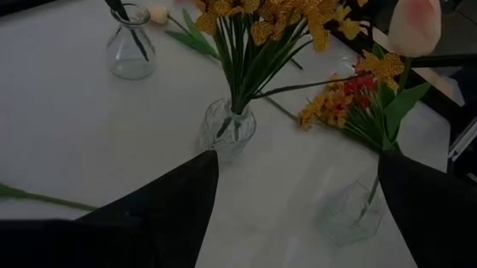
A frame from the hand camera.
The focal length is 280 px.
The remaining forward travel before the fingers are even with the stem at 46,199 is 14.0 cm.
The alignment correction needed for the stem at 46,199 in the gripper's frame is 24.8 cm to the left and 12.2 cm down.
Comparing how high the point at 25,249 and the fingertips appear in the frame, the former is lower.
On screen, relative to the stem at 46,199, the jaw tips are higher.
